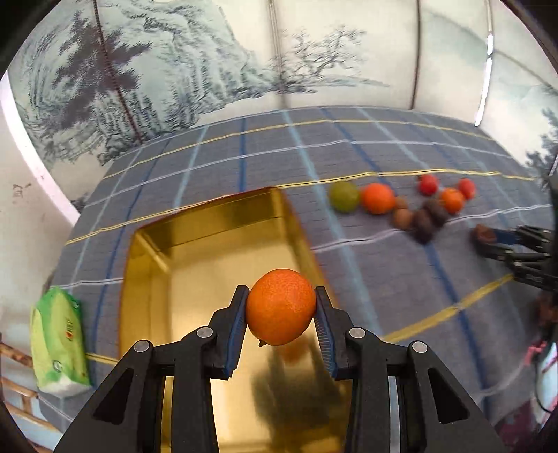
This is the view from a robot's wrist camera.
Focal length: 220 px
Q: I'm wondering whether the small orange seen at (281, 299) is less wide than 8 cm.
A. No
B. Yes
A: B. Yes
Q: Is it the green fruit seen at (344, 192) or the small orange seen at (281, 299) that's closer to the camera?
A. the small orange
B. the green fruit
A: A. the small orange
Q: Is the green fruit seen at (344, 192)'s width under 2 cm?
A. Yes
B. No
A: B. No
